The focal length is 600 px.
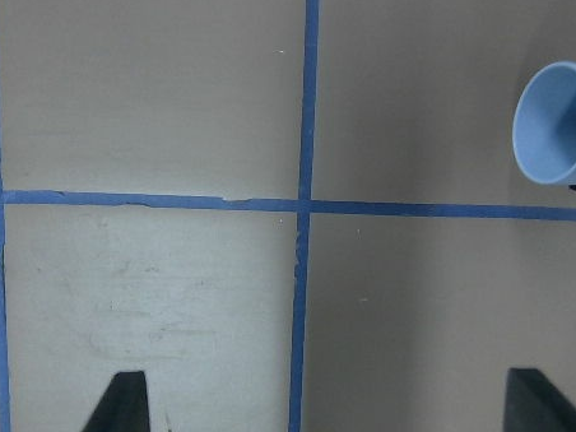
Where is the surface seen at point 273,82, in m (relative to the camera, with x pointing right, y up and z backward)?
(-0.011, 0.100, -0.452)

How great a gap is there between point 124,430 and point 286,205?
13.71 inches

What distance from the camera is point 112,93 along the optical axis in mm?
453

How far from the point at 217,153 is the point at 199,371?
0.176 metres

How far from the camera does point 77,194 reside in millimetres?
462

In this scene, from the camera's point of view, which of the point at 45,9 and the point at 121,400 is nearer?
the point at 121,400

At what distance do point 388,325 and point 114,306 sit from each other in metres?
0.220

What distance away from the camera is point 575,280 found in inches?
18.60

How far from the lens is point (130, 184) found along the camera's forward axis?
0.461 meters

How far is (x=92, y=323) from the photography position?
47.4cm

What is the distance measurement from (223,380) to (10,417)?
0.588 ft

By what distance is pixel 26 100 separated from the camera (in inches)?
17.83

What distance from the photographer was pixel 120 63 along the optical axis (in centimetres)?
45.0

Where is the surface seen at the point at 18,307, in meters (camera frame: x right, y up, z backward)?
(-0.216, -0.073, -0.473)

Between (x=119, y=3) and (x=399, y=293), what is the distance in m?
0.307

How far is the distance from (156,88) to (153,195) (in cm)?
8.1

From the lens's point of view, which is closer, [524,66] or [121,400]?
[121,400]

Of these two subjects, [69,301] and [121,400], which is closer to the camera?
[121,400]

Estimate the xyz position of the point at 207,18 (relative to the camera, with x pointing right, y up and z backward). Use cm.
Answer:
(-6.0, 14.6, -44.6)

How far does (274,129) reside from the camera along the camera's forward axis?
456 millimetres

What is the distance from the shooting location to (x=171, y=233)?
0.466 metres
